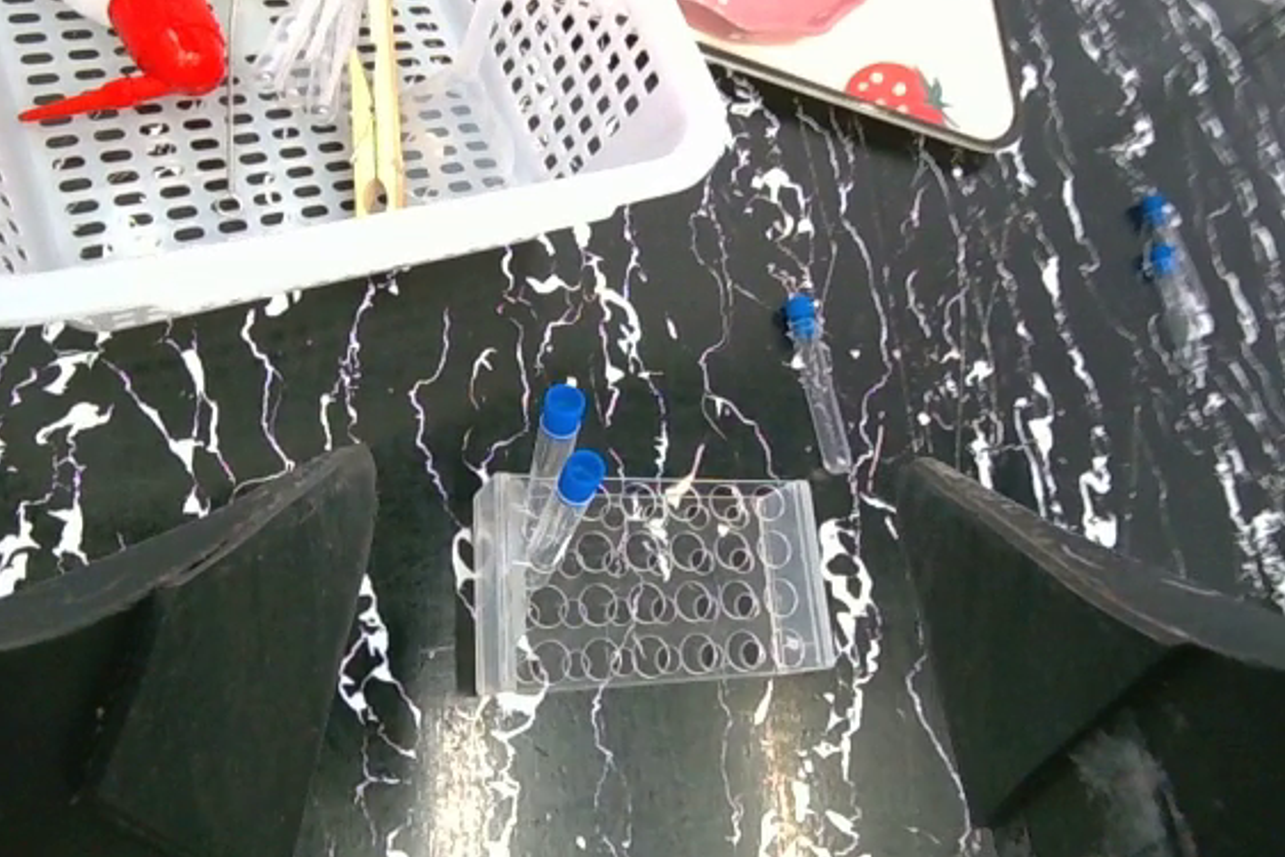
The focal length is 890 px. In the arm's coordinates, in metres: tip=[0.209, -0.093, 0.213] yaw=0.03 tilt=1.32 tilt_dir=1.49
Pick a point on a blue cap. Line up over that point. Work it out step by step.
Blue cap: pixel (581, 476)
Going straight down, the gripper lands at: (424, 630)
Error right in the picture: about 0.030 m
Error up in the picture: about 0.039 m
Picture right, in the arm's axes = (cos(yaw), sin(yaw)) = (cos(0.03), sin(0.03)) = (1.000, 0.030)
Picture up, in the arm's axes = (-sin(yaw), cos(yaw)) = (-0.030, 1.000)
Move = error right * picture right + error up * picture up = 0.030 * (1.000, 0.030) + 0.039 * (-0.030, 1.000) = (0.029, 0.040) m
Goal = tip + move = (0.209, -0.093) + (0.029, 0.040) = (0.238, -0.053) m
Distance to move = sqrt(0.029^2 + 0.040^2) = 0.049 m
Lined up before moving (within 0.02 m)? 0.049 >= 0.02, so no
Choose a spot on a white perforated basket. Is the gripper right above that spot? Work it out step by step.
White perforated basket: pixel (561, 99)
Going straight down, the gripper lands at: (424, 630)
Error right in the picture: about 0.026 m
Error up in the picture: about 0.217 m
Picture right, in the arm's axes = (cos(yaw), sin(yaw)) = (cos(0.03), sin(0.03)) = (1.000, 0.030)
Picture up, in the arm's axes = (-sin(yaw), cos(yaw)) = (-0.030, 1.000)
Move = error right * picture right + error up * picture up = 0.026 * (1.000, 0.030) + 0.217 * (-0.030, 1.000) = (0.019, 0.218) m
Goal = tip + move = (0.209, -0.093) + (0.019, 0.218) = (0.228, 0.125) m
Distance to move = sqrt(0.019^2 + 0.218^2) = 0.219 m
Lined up (within 0.02 m)? 0.219 >= 0.02, so no
